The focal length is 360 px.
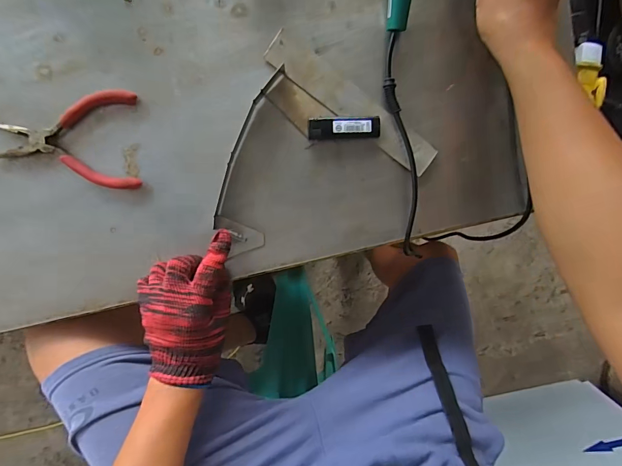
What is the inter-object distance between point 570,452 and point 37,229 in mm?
942

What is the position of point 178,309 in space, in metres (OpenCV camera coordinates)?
(-0.131, 0.075, 0.359)

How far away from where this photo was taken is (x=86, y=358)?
1.392 feet

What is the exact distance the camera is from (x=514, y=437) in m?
0.782

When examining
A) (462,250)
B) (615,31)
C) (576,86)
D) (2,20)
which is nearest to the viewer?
(576,86)

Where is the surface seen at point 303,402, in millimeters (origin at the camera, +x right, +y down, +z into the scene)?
(-10, 215, 463)

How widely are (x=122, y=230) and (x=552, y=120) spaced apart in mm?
436

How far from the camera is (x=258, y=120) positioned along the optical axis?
0.398m

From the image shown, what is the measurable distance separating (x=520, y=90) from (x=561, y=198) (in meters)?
0.109

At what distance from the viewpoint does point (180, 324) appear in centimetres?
35.5

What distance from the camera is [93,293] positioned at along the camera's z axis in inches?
16.02

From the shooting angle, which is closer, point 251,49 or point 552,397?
point 251,49

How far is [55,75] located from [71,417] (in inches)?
14.56

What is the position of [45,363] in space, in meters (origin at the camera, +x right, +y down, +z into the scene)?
(-0.317, 0.157, 0.437)

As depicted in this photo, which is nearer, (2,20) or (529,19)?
(529,19)

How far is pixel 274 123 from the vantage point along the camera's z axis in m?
0.399

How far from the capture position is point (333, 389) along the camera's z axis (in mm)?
477

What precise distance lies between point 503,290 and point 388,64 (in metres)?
1.180

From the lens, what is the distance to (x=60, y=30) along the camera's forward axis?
1.230ft

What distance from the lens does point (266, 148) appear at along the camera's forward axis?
40.2 cm

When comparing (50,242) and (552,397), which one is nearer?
(50,242)

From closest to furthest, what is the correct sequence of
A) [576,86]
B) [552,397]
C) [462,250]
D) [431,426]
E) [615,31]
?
[576,86], [431,426], [615,31], [552,397], [462,250]

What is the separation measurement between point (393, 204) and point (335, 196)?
7.0 cm
